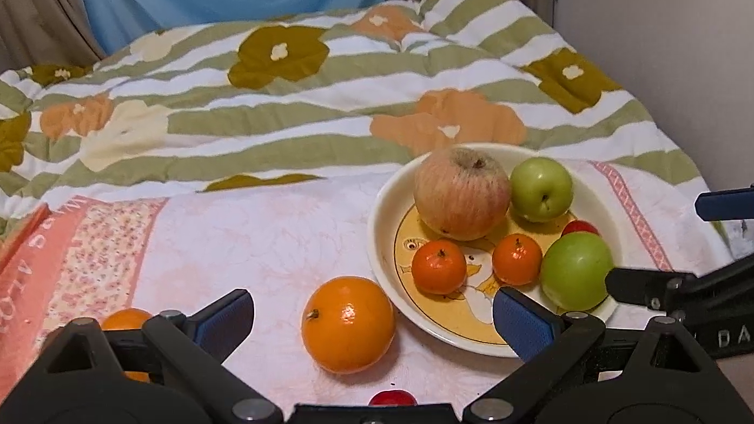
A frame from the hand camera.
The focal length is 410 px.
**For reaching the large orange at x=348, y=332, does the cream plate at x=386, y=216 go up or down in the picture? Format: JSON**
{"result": "down"}

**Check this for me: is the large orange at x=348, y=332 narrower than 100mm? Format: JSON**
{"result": true}

